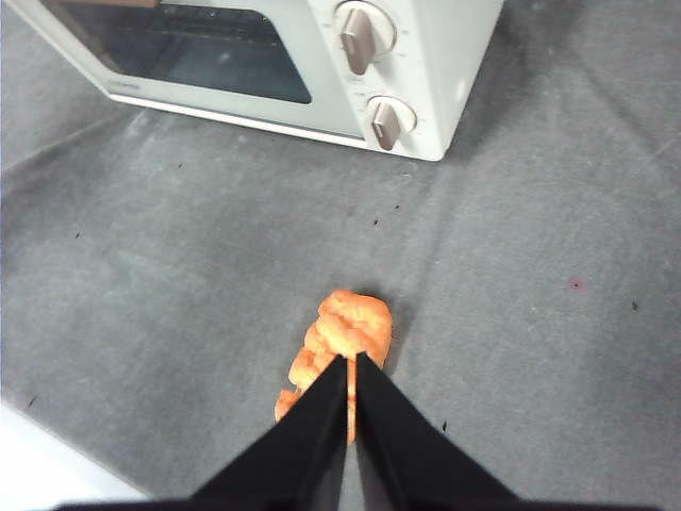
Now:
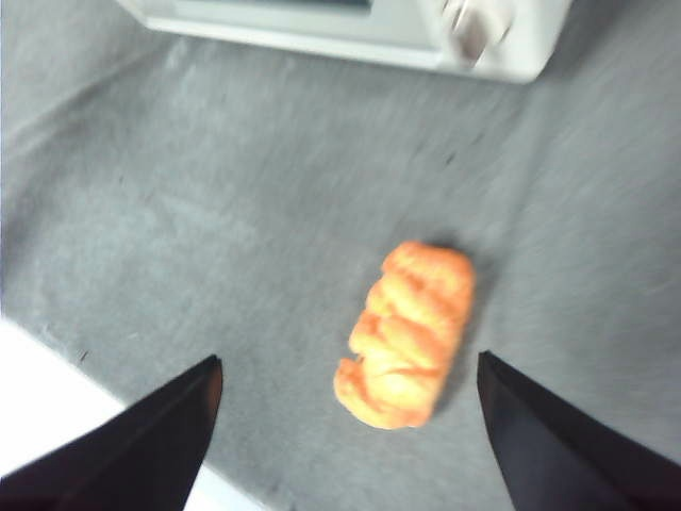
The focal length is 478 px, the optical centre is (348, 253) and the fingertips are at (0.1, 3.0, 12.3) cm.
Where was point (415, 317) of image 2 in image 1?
[344, 351]
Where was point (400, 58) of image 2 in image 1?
[334, 140]
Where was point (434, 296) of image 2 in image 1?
[360, 334]
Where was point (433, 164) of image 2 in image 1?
[361, 227]
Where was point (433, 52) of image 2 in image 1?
[360, 139]
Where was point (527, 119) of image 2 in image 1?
[435, 192]
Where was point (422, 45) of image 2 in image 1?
[352, 132]
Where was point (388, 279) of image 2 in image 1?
[323, 320]
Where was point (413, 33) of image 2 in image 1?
[344, 121]
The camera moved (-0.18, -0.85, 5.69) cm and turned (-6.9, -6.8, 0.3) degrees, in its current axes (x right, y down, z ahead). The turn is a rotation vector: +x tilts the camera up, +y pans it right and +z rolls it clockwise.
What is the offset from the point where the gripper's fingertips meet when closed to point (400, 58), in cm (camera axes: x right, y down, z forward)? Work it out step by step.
Match in image 1: (334, 140)
Lens distortion: small, but the shift is too small to rely on once the turn is undone
Estimated depth ~ 32.4 cm
Right of the camera = (x - centre x) * depth / focal length = (400 - 348) * 32.4 / 478 = 3.5 cm
Down from the camera = (y - centre y) * depth / focal length = (58 - 253) * 32.4 / 478 = -13.2 cm
Offset = (right, down, depth) - fingertips = (3.5, -13.2, 32.4) - (0.1, 3.0, 12.3) = (3.4, -16.2, 20.1) cm
Would closing now pinch that exact spot? no
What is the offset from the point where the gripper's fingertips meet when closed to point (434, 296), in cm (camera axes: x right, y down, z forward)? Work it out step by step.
Match in image 1: (360, 334)
Lens distortion: small
Corrected for the turn = (360, 334) rotated by (6.9, 6.8, -0.3) degrees = (417, 276)
Parallax in y = 276 - 296 = -20 px
Pixels from centre = 276 - 253 = 23 px
Depth = (focal length * move down - pixels from centre * move ahead) / parallax = (478 * (-0.85) - 23 * 5.69) / (-20) = (-406.3 - 130.87) / (-20) = -537.17 / (-20) = 26.9 cm
Right of the camera = (x - centre x) * depth / focal length = (434 - 348) * 26.9 / 478 = 4.8 cm
Down from the camera = (y - centre y) * depth / focal length = (296 - 253) * 26.9 / 478 = 2.4 cm
Offset = (right, down, depth) - fingertips = (4.8, 2.4, 26.9) - (0.1, 3.0, 12.3) = (4.7, -0.6, 14.6) cm
Would closing now pinch that exact spot? no
